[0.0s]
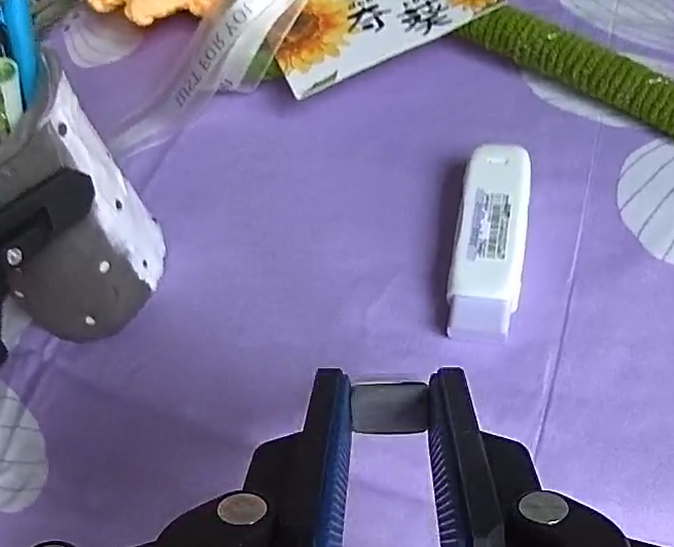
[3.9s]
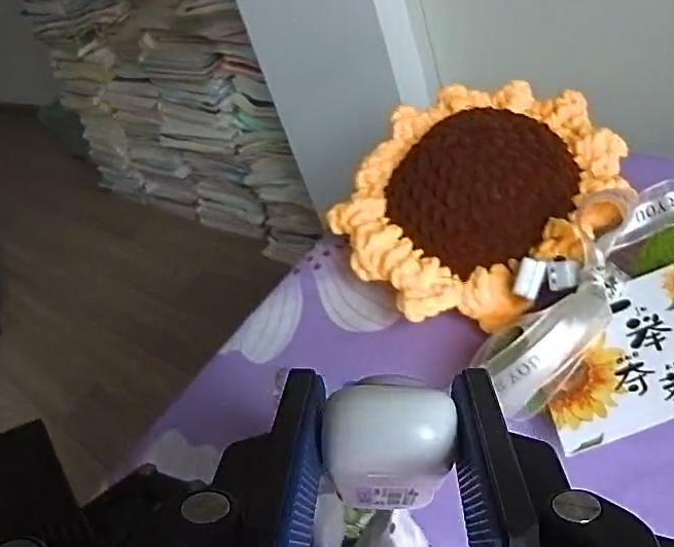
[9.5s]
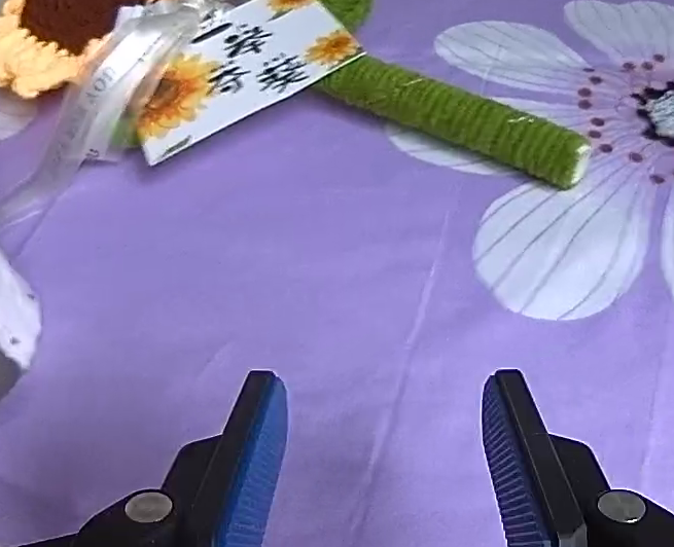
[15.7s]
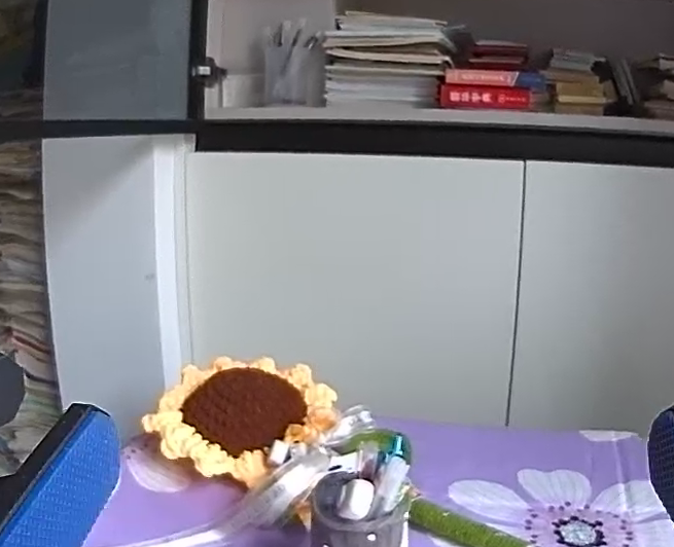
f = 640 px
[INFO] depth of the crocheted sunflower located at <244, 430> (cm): 61.4
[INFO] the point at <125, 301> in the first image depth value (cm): 24.4
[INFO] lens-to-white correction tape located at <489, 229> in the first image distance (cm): 21.7
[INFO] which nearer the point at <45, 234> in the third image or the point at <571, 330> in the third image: point at <571, 330> in the third image
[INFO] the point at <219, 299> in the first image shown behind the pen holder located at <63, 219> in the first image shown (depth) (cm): 5.3
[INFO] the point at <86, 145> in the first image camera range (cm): 20.8
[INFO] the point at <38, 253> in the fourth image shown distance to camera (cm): 111.1
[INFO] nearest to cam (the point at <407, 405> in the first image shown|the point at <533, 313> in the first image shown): point at <407, 405> in the first image shown
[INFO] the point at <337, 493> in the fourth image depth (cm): 40.5
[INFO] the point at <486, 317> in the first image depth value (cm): 20.7
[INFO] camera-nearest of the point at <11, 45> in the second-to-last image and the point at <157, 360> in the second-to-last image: point at <157, 360> in the second-to-last image
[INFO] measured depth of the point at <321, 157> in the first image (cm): 27.8
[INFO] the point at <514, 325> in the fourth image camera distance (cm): 90.8
